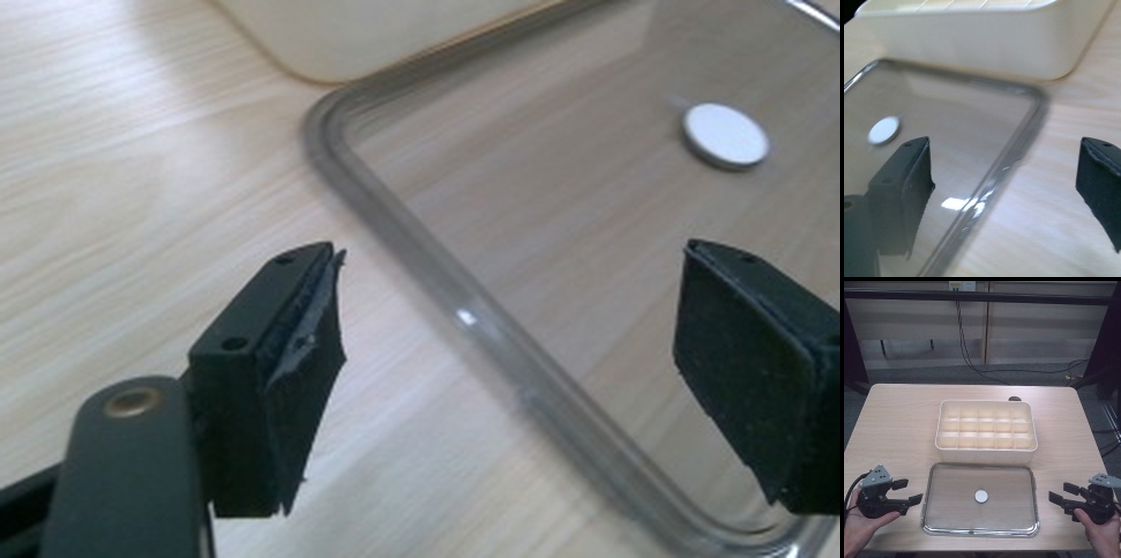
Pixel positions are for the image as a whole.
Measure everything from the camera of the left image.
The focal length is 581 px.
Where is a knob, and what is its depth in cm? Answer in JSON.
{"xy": [726, 134], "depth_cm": 24.7}
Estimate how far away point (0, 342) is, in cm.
15.3
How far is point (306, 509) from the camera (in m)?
0.14
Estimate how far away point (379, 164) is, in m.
0.21
